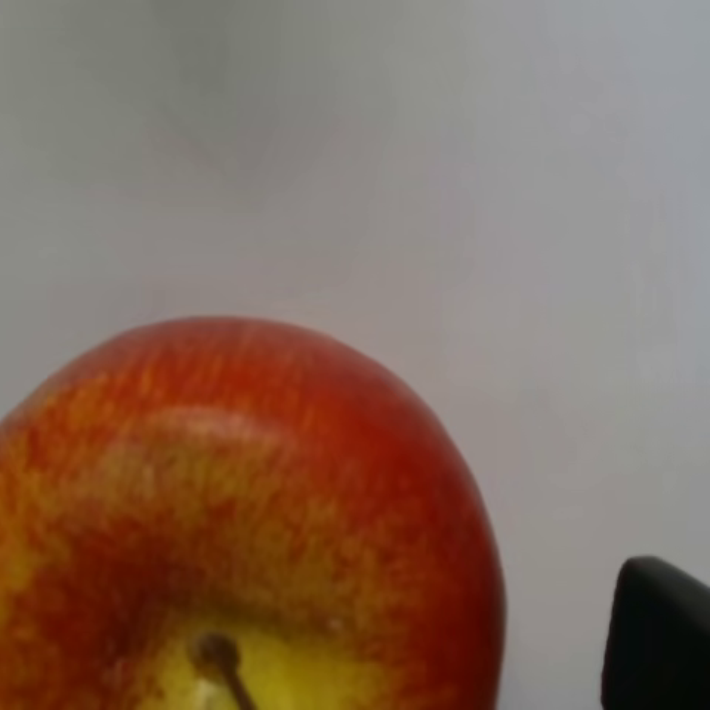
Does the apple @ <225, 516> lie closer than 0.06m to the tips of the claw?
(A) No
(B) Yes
B
